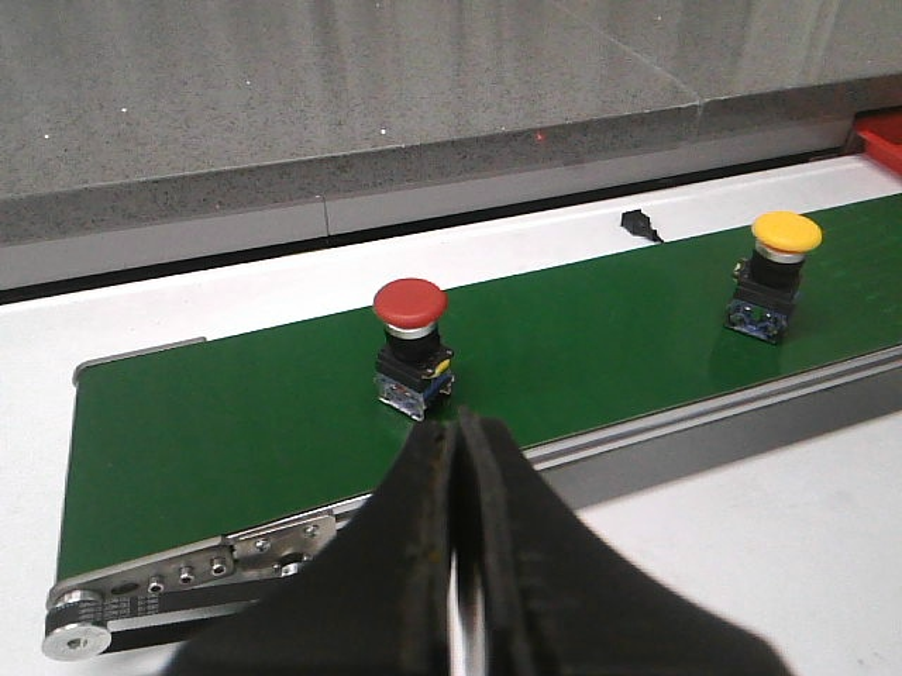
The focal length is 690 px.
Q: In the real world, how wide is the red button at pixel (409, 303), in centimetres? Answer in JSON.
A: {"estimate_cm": 3.8}
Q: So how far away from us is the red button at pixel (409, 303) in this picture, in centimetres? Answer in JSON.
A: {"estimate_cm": 36.1}
